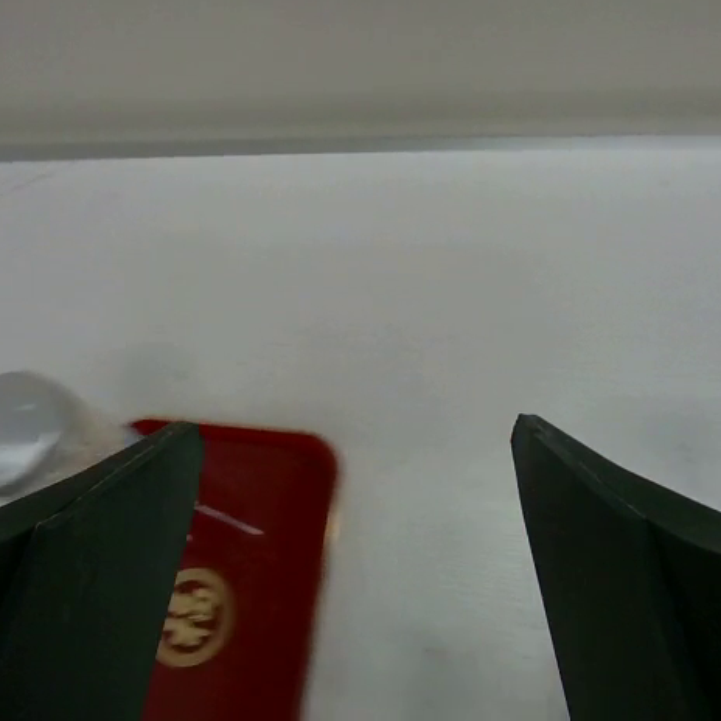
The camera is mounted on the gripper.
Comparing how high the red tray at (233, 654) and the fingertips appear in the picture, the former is lower.
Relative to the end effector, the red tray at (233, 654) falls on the left.
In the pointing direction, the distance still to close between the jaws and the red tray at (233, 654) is 1.3 cm.
